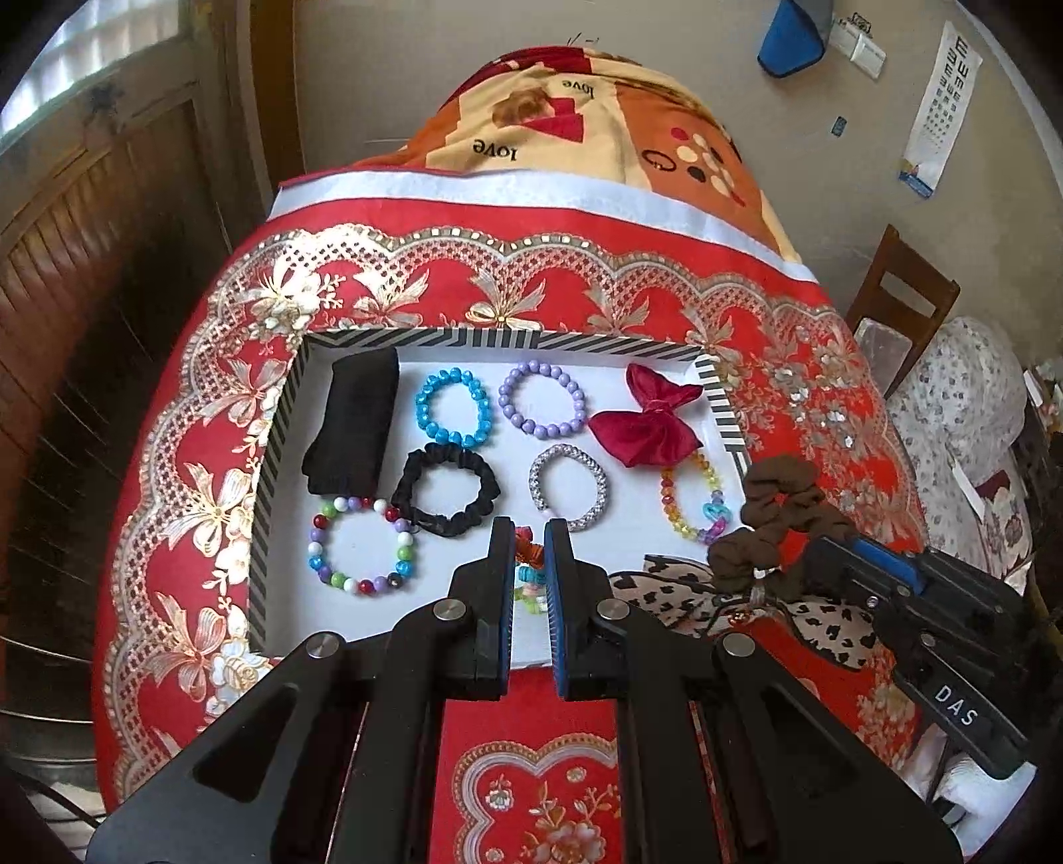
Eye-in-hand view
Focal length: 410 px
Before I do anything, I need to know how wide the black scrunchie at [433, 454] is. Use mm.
about 62 millimeters

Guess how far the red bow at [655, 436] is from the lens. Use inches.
about 11.1 inches

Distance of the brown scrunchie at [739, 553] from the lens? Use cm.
about 15.6 centimeters

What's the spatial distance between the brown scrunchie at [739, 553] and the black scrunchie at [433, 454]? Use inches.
about 7.5 inches

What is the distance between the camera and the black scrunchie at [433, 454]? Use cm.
about 26.2 centimeters

